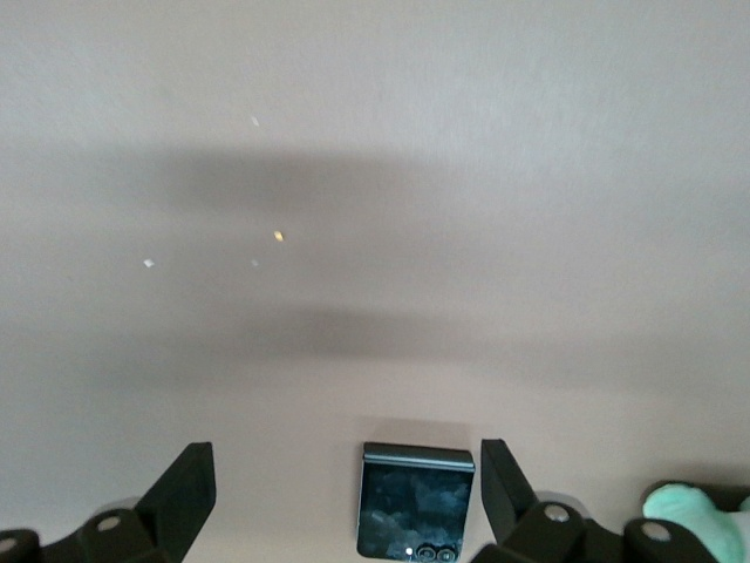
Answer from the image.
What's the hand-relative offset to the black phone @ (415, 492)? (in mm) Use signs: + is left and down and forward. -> -36, 88, 116
